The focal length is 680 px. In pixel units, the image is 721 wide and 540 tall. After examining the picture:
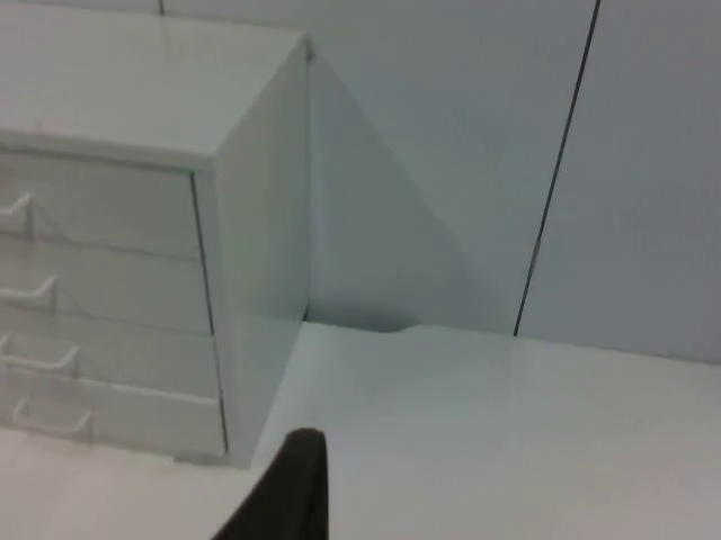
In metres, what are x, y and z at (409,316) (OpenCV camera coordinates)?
(0.062, 0.033, 0.837)

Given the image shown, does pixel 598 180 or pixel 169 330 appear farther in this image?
pixel 598 180

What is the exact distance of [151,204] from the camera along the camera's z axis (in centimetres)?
47.8

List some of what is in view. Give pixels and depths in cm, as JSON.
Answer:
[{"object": "grey wall", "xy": [507, 169], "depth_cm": 69.4}]

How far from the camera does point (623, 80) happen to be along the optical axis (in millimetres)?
620

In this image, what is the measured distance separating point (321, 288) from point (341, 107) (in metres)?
0.236

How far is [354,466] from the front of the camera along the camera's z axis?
66.1 cm

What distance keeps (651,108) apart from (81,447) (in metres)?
0.622

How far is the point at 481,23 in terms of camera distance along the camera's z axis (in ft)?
2.006

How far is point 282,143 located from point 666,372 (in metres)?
0.508

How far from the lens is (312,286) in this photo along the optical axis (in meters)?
0.832

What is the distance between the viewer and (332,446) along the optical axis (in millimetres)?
680

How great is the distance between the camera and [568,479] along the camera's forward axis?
660 millimetres

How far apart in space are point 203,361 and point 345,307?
0.299 m

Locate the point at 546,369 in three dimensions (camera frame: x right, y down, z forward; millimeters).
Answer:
(213, 91, 783)

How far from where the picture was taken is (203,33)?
2.095 ft

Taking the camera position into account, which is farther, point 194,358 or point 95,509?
point 95,509

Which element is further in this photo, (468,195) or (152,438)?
(468,195)
